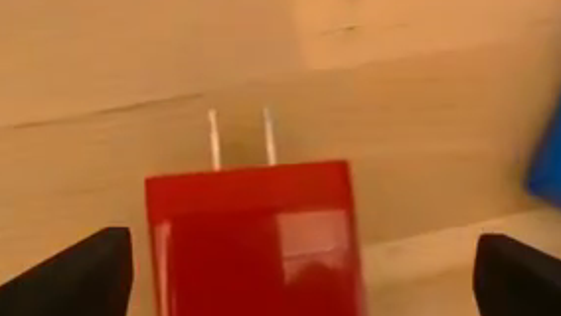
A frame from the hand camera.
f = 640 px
**Question:** What's the depth of the surface at (479,145) in this frame? Round it.
**Answer:** Around 17 centimetres

**Question:** What distance is the red plug block @ (259,293) from the camera at? Round it.
**Answer:** Around 13 centimetres

**Question:** Distance of the surface at (494,168) from the lens? Round it.
**Answer:** Around 17 centimetres

**Question:** What's the distance from my viewpoint to the surface at (117,34)? Round it.
**Answer:** Around 16 centimetres

**Question:** How far off is the surface at (538,131) from whoever took this picture? Round it.
**Answer:** Around 17 centimetres

